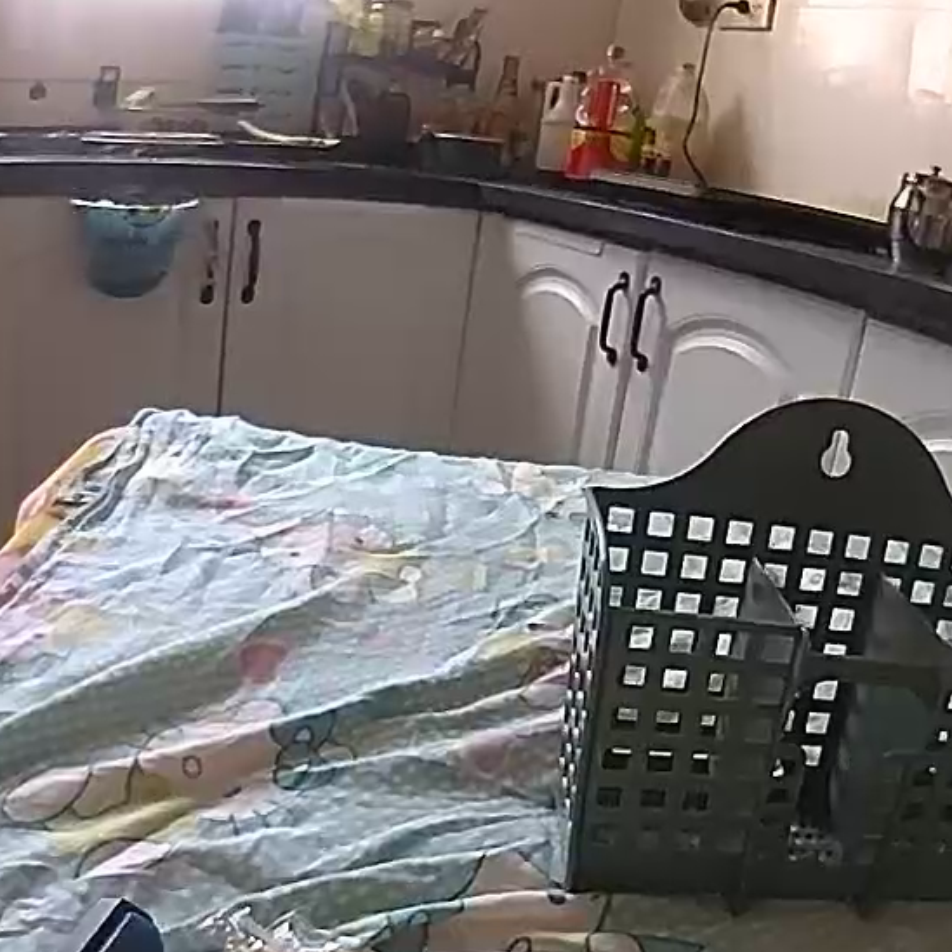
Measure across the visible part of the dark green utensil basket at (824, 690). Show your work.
Actual span ≈ 17.4 cm
Opposite edges: (817, 897), (868, 408)
Apparent span = √((868 − 817)² + (897 − 408)²) = 492 px
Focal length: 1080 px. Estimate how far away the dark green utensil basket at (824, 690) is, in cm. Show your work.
Depth = focal length × actual span / apparent span = 1080 × 17.4 / 492 = 38.2 cm
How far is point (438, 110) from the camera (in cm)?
193.7
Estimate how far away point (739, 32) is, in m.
1.867
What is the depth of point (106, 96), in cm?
166.4
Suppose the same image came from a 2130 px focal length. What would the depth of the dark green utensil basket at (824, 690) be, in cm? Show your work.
Depth = focal length × actual span / apparent span = 2130 × 17.4 / 492 = 75.3 cm
